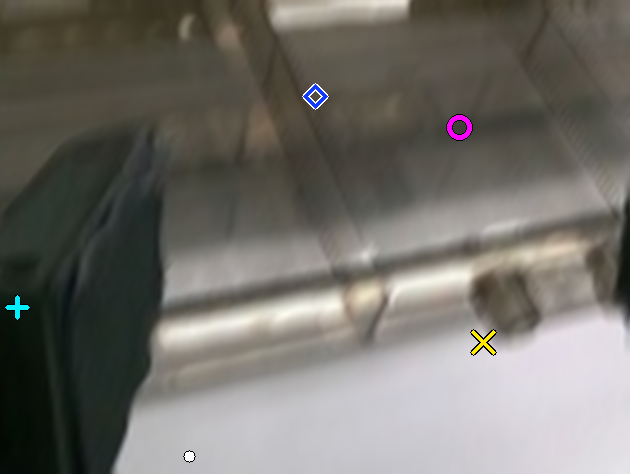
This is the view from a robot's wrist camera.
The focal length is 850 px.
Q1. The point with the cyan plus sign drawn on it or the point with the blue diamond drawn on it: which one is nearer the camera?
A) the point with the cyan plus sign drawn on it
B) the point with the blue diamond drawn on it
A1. A) the point with the cyan plus sign drawn on it

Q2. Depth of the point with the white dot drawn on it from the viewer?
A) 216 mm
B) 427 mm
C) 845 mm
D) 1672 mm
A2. A) 216 mm

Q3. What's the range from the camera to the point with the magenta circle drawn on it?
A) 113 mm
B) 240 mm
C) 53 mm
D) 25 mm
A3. B) 240 mm

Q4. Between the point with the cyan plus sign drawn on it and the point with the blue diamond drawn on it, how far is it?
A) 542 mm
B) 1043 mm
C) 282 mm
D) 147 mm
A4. D) 147 mm

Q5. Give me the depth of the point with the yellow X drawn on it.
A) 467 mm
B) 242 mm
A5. B) 242 mm

